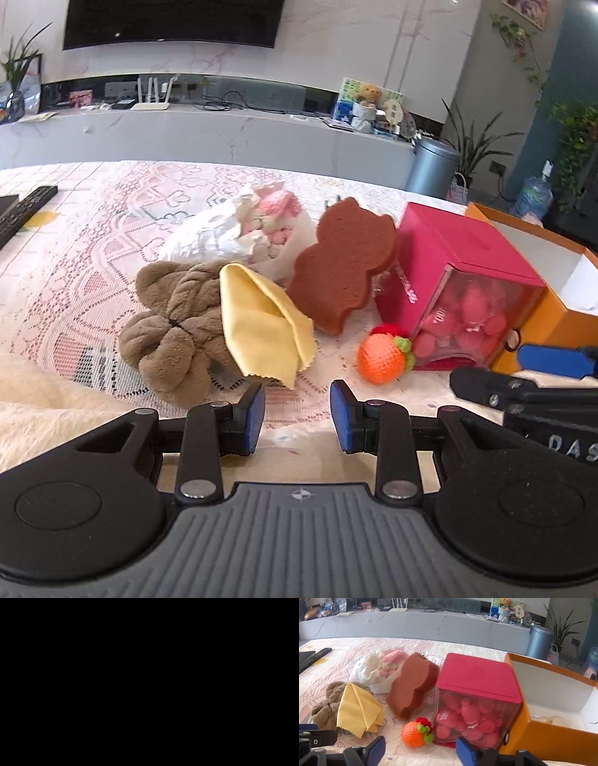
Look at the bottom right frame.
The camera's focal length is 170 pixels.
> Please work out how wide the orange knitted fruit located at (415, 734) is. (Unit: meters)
0.054
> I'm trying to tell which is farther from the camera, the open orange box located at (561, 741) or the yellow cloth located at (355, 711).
yellow cloth
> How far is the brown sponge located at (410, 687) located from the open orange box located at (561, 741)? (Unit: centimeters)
26.8
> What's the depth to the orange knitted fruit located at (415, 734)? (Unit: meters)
0.266
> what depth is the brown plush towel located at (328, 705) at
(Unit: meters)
0.297
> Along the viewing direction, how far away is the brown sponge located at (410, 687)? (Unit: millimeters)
309
